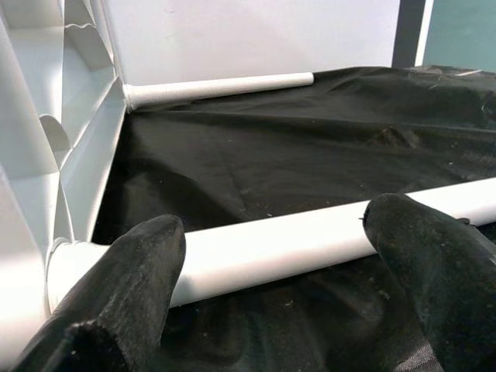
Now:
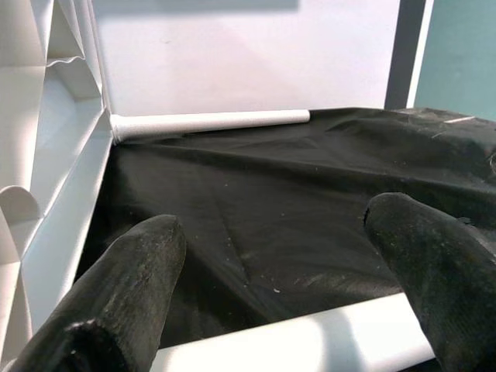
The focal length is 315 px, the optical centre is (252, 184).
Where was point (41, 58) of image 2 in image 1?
[59, 19]
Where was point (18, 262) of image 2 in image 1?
[58, 172]
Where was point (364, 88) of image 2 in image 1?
[370, 49]
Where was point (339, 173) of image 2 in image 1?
[335, 125]
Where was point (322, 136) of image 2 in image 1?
[324, 95]
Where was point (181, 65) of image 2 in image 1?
[187, 34]
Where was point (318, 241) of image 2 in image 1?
[309, 178]
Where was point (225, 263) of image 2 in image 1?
[226, 196]
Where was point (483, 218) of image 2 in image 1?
[465, 155]
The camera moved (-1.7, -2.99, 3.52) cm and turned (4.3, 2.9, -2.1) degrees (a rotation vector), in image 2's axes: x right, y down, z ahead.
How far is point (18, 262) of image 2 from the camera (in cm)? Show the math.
Match in image 1: (58, 172)
Lens distortion: small
Without the rotation = (58, 172) rotated by (-4.3, -2.9, 2.1) degrees = (36, 188)
Disparity in y = 188 − 262 = -74 px
Pixels from centre = 188 − 184 = 4 px
Depth = (focal length × move down − pixels from centre × move ahead) / disparity = (315 × (-2.99) − 4 × 3.52) / (-74) = (-941.85 − 14.08) / (-74) = -955.93 / (-74) = 12.9 cm
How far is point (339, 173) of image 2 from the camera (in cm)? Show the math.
Match in image 1: (335, 125)
Lens distortion: small
Without the rotation = (335, 125) rotated by (-4.3, -2.9, 2.1) degrees = (319, 152)
Disparity in y = 152 − 173 = -21 px
Pixels from centre = 152 − 184 = -32 px
Depth = (focal length × move down − pixels from centre × move ahead) / disparity = (315 × (-2.99) − (-32) × 3.52) / (-21) = (-941.85 − (-112.64)) / (-21) = -829.21 / (-21) = 39.5 cm
